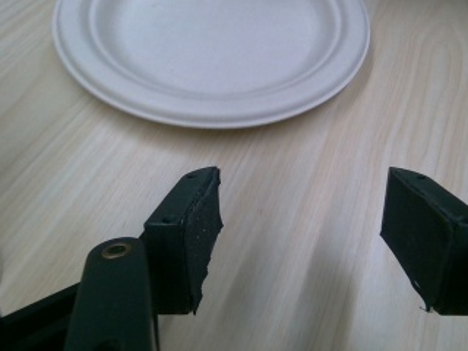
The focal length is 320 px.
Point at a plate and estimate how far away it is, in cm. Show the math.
Position in the image: (211, 56)
Edges: (65, 64), (360, 64)
Span in pixels = 360 - 65 = 295 px
True span ~ 14.9 cm
Depth = focal length * true span / span in pixels = 320 * 14.9 / 295 = 16.2 cm
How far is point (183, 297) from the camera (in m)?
0.070
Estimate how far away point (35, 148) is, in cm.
14.2
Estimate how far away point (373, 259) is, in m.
0.130
